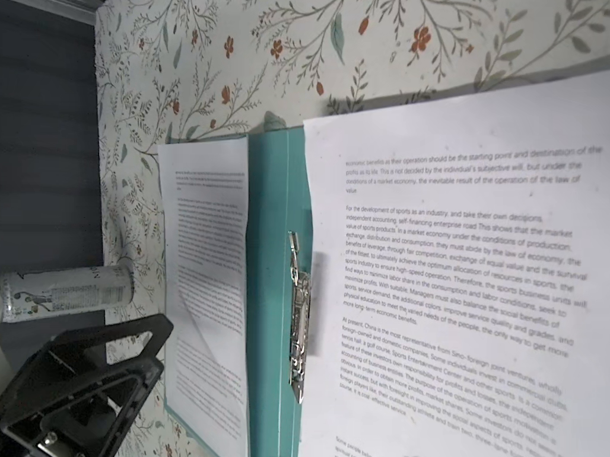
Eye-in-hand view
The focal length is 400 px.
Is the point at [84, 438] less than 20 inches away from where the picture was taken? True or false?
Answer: True
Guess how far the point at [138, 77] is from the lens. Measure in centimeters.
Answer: 55.1
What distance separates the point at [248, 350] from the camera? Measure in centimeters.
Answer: 36.9
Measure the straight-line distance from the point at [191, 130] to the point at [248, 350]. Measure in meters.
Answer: 0.227
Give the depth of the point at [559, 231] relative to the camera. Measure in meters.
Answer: 0.171
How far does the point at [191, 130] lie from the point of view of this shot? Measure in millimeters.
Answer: 446
